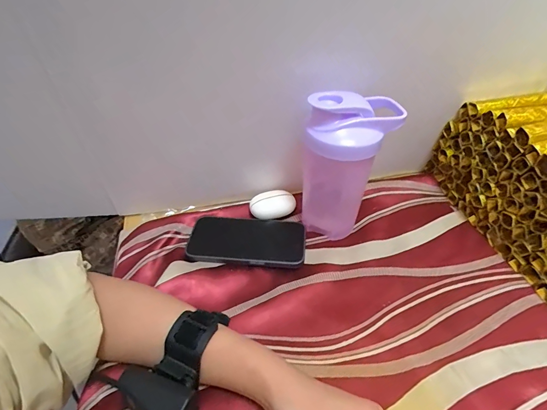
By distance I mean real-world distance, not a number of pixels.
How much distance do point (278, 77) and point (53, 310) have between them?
0.932ft

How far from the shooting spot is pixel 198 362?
276 mm

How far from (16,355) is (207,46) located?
25.5 cm

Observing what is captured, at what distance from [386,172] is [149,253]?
0.37m

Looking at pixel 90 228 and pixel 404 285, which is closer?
pixel 404 285

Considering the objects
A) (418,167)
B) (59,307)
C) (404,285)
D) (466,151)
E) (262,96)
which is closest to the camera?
(59,307)

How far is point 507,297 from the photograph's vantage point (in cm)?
37.3

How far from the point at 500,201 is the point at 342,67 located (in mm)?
259

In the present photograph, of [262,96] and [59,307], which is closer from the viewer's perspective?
[59,307]

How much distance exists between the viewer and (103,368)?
307mm

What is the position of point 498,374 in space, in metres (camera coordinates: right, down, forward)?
(0.211, 0.159, 0.309)

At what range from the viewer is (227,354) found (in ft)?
0.88

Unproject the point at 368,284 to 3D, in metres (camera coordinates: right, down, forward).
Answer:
(0.110, 0.092, 0.383)

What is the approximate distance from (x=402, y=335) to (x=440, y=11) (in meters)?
0.34

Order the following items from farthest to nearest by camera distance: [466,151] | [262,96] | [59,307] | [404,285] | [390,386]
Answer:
[466,151], [404,285], [262,96], [390,386], [59,307]

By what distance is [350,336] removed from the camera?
1.102ft

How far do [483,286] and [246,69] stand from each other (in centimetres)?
35.7

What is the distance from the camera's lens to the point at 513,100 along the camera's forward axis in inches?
16.79

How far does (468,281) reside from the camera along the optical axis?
389 mm

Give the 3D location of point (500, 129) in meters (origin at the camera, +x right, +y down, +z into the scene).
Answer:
(0.274, -0.091, 0.397)

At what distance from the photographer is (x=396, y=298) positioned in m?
0.37

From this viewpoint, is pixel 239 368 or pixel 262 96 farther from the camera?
pixel 262 96

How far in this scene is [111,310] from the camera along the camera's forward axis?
29.3cm
